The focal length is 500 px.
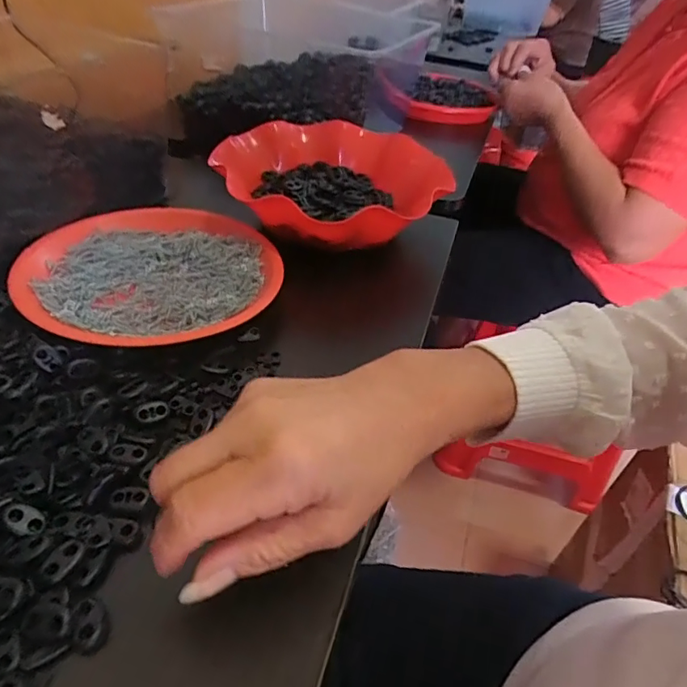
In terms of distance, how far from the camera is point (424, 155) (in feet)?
1.720

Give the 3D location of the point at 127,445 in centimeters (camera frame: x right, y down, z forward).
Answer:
(-12.1, 5.7, 28.4)

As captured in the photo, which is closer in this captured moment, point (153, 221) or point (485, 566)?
point (153, 221)

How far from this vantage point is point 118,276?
0.416 metres

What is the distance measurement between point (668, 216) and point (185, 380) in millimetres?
677

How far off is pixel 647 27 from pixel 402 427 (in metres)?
0.977

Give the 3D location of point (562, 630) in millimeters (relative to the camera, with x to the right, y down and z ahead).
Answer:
(157, 205, 361)

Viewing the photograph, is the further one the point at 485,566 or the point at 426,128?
the point at 485,566

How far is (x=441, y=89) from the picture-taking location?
96.2cm

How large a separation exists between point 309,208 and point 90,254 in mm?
192

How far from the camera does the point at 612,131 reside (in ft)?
2.462

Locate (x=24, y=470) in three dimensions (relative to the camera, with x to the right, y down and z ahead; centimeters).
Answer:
(-16.5, 6.6, 26.1)

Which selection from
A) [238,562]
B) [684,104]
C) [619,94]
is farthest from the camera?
[619,94]

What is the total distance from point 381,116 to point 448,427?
2.459ft

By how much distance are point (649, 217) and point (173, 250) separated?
61.8 centimetres

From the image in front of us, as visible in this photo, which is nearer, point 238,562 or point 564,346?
point 238,562

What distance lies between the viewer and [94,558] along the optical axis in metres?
0.242

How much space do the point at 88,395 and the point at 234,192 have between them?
0.227 meters

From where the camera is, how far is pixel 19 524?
242mm

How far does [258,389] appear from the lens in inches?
9.05

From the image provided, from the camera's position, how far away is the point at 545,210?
839 mm

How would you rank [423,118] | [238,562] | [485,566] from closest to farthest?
[238,562] < [423,118] < [485,566]

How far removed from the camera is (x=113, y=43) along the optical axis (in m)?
0.538
